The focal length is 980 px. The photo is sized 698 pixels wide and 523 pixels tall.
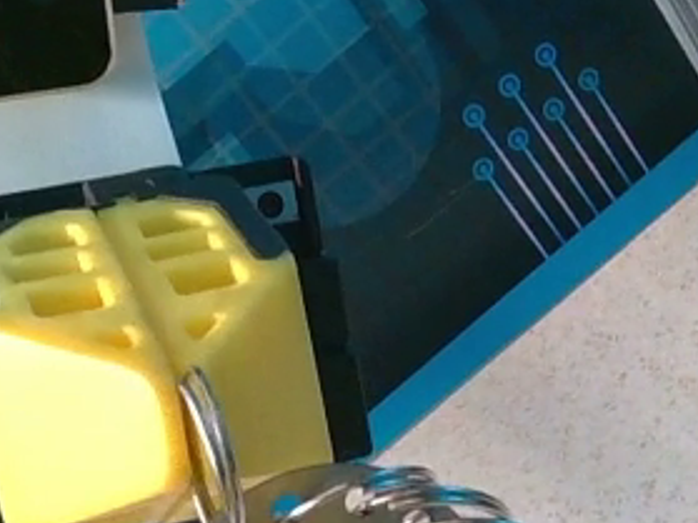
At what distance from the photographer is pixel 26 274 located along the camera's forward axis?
0.149 metres

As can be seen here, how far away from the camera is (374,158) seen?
76.7cm

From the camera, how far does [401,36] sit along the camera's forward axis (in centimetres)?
75.2

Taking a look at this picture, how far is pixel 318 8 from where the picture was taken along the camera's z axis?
0.732 m

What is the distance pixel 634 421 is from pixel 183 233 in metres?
0.478

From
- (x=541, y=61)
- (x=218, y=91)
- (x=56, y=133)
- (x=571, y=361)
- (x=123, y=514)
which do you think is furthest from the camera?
(x=541, y=61)

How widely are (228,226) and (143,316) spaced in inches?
1.22

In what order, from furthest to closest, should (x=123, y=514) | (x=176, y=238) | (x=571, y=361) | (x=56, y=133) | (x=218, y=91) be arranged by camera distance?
(x=218, y=91) > (x=571, y=361) > (x=56, y=133) > (x=176, y=238) > (x=123, y=514)

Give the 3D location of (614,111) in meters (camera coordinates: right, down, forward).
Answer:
(0.214, -0.120, 0.809)

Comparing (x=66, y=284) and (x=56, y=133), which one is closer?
(x=66, y=284)

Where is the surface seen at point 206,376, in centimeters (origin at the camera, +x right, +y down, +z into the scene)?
(-1.8, 1.4, 12.0)

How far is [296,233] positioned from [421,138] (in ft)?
1.876

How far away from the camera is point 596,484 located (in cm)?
56.0

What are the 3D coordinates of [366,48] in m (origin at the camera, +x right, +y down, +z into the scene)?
(0.013, -0.158, 0.747)

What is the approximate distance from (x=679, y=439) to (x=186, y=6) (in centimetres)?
44.1

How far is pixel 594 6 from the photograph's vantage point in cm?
78.4

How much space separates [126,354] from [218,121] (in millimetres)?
623

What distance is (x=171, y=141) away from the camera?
0.198 m

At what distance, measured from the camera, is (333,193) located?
76.5 centimetres

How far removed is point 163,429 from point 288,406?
0.079 ft

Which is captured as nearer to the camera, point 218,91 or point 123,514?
point 123,514

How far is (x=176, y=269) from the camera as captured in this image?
5.76 inches

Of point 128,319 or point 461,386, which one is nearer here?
point 128,319
